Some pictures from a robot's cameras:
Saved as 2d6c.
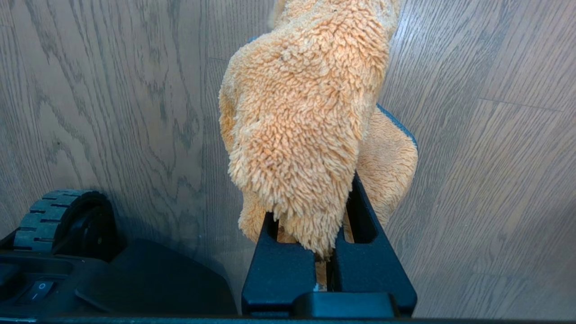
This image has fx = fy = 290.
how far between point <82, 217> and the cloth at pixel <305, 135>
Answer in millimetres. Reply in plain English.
The real-world distance between point <82, 217> and the cloth at pixel <305, 135> is approximately 474 mm.

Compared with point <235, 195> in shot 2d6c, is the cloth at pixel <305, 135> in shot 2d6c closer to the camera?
yes

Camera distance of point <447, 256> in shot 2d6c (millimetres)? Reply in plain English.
The distance from the camera to point <447, 256> in shot 2d6c is 530 mm.

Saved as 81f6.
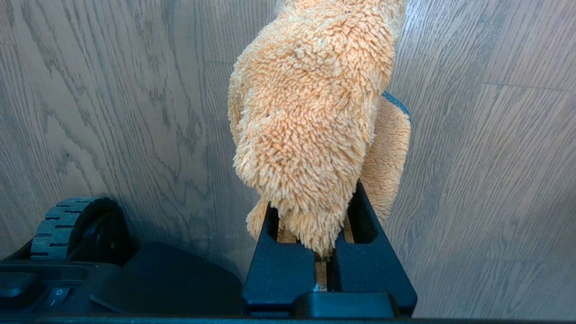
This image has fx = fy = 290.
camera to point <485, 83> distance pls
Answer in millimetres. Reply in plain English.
The depth at point <485, 83> is 395 mm.

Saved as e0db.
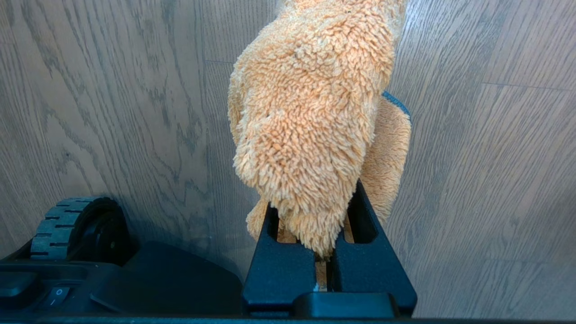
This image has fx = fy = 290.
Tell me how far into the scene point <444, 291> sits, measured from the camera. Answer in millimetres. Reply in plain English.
From where the picture was taken, point <444, 291> is about 577 mm away.

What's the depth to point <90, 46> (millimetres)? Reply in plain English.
The z-distance from the camera to point <90, 46> is 387 mm.

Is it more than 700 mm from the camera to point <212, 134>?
no

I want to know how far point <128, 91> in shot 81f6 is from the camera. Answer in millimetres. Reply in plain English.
The distance between the lens and point <128, 91> in shot 81f6 is 414 mm.

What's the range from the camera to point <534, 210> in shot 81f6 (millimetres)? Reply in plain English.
From the lens, point <534, 210> in shot 81f6 is about 483 mm away.

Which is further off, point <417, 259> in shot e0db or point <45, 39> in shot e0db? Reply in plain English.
Of point <417, 259> in shot e0db and point <45, 39> in shot e0db, the one sitting further away is point <417, 259> in shot e0db.

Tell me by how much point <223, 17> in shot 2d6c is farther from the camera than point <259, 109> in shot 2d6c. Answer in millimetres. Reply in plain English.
Point <223, 17> in shot 2d6c is more remote from the camera than point <259, 109> in shot 2d6c by 277 mm.

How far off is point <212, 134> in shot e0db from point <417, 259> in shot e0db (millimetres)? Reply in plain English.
distance from point <417, 259> in shot e0db to point <212, 134> in shot e0db is roughly 436 mm

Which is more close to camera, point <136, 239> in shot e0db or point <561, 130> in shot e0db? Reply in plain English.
From the camera's viewpoint, the closer of point <136, 239> in shot e0db and point <561, 130> in shot e0db is point <561, 130> in shot e0db.

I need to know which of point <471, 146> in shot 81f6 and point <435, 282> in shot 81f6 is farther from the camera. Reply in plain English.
Seen from the camera, of point <471, 146> in shot 81f6 and point <435, 282> in shot 81f6 the further one is point <435, 282> in shot 81f6.

